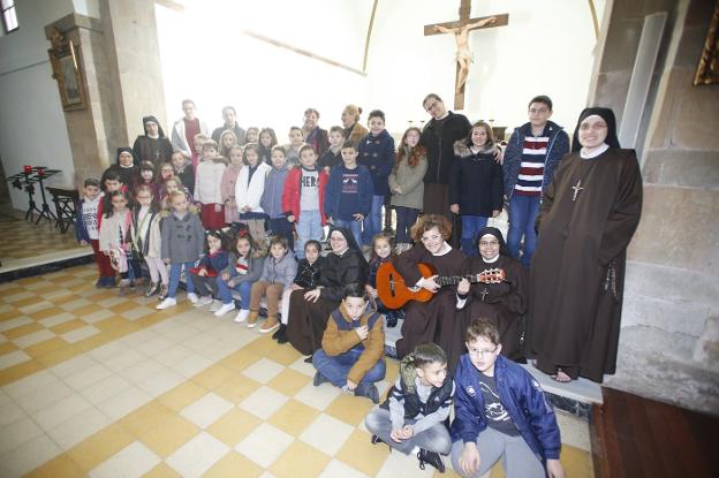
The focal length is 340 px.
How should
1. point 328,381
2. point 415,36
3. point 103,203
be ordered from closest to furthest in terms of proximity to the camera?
1. point 328,381
2. point 103,203
3. point 415,36

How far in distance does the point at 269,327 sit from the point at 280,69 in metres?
7.06

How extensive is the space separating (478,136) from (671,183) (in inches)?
68.9

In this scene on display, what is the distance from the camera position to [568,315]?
2.65 metres

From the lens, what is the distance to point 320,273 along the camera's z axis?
384 cm

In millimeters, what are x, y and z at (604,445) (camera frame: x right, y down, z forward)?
(1679, 1415, 2305)

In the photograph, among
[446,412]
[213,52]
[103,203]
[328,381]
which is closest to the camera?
[446,412]

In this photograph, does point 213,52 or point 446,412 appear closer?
point 446,412

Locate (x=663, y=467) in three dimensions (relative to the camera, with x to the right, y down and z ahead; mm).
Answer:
(1948, 1464, 2156)

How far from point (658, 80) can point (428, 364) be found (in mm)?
2838

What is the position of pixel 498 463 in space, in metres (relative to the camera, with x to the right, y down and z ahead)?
(0.99, 1.61, 2.40)

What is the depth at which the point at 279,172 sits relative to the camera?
4715 mm

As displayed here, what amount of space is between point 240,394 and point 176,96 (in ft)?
20.5

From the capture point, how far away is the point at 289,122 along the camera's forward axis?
29.8 ft

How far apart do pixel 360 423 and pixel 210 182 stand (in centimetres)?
409

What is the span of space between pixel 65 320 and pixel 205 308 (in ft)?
5.56

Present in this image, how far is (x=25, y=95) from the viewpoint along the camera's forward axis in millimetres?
8523

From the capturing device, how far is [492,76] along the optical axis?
34.4 ft

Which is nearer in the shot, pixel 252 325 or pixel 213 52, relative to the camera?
pixel 252 325

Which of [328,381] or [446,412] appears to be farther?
[328,381]

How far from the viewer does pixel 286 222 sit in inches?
194

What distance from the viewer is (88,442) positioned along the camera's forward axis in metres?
2.54

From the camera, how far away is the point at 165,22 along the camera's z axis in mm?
6457
